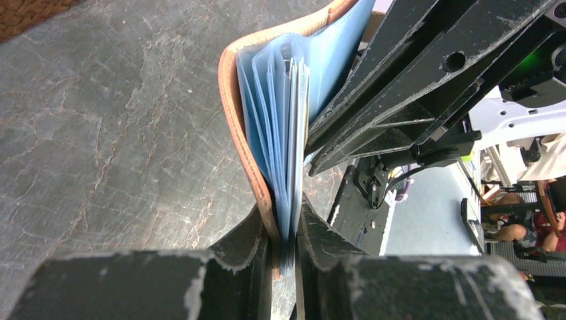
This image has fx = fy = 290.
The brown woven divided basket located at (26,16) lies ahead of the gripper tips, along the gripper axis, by 11 cm.
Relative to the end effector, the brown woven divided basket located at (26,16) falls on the left.
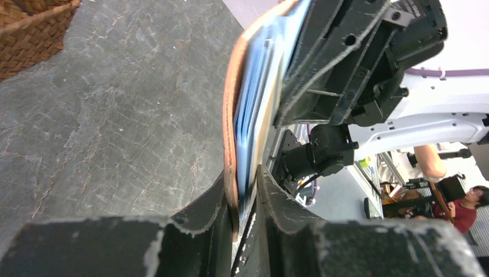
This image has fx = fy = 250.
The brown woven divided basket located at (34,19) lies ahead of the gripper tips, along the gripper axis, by 11 cm.
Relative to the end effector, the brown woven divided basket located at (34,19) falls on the left.
